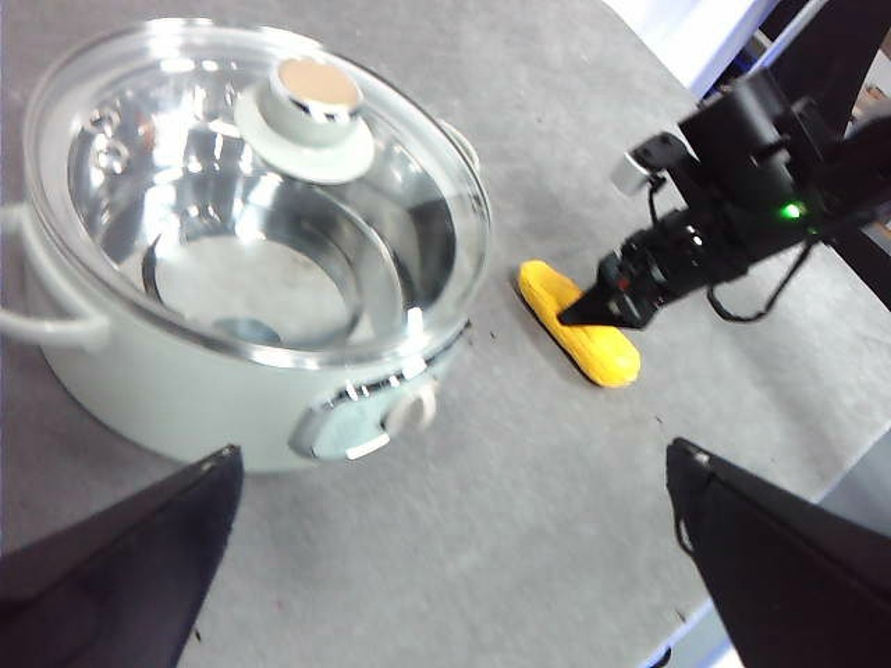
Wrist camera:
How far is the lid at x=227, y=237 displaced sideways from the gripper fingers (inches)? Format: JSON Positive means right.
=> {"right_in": -6.1}
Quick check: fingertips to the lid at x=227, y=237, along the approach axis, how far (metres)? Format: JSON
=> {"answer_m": 0.310}
